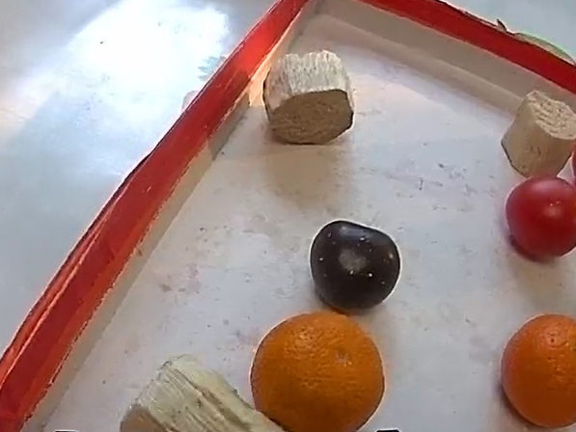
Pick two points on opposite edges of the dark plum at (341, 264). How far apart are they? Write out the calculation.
Physical span: about 2.8 cm
Endpoints: (310, 254), (396, 283)
Span in the image = sqrt((396 - 310)^2 + (283 - 254)^2) = 91 px
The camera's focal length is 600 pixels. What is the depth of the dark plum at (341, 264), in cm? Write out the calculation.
Distance = focal length * physical span / span in the image = 600 * 2.8 / 91 = 18.5 cm
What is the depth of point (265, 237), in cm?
20.0
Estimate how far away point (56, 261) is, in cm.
18.5
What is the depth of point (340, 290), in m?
0.17
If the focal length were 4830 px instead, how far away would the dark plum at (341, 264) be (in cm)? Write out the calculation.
Distance = focal length * physical span / span in the image = 4830 * 2.8 / 91 = 148.6 cm
